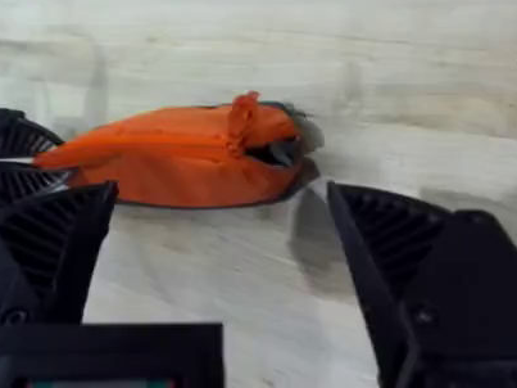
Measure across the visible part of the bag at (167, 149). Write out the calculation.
True span ≈ 8.0 cm
Edge pixels: (160, 109), (178, 206)
Apparent span = √((178 − 160)² + (206 − 109)²) = 99 px
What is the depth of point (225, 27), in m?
0.432
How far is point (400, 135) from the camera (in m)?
0.343
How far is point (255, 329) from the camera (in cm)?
37.6
